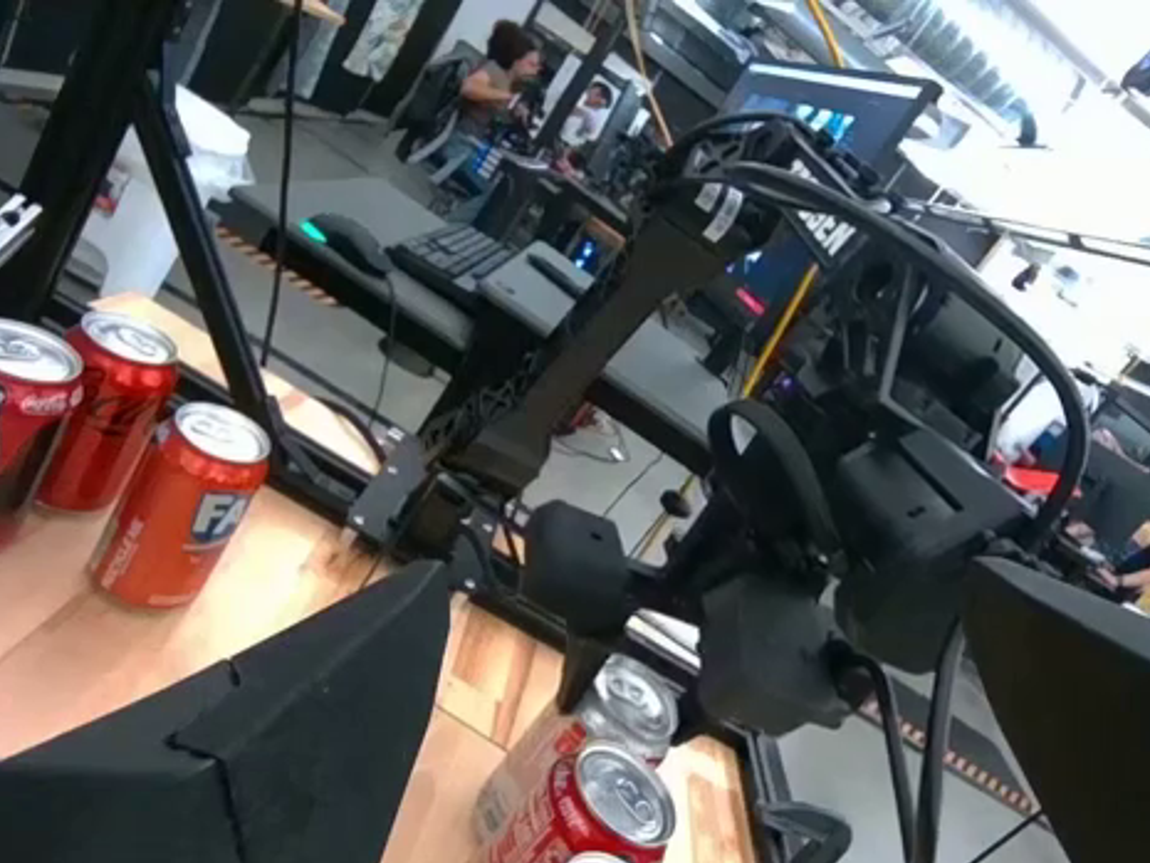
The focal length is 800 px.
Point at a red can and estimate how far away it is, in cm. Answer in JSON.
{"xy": [204, 466], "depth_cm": 44.8}
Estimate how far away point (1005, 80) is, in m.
4.43
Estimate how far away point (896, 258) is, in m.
0.33
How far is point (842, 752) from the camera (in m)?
2.83
